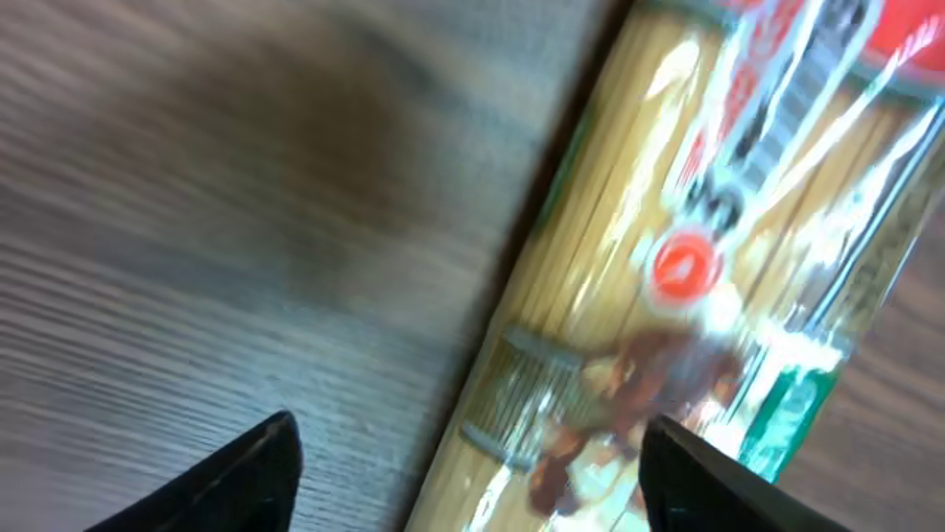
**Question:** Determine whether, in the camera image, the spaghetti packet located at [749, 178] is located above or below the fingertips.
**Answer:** Above.

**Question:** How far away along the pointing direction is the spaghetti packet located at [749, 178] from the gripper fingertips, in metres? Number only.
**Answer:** 0.041

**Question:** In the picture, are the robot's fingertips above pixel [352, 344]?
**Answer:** No.

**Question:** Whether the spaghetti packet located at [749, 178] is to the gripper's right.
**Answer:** Yes.

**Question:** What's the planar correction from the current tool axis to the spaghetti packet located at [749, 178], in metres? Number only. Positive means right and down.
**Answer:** [0.068, -0.042]

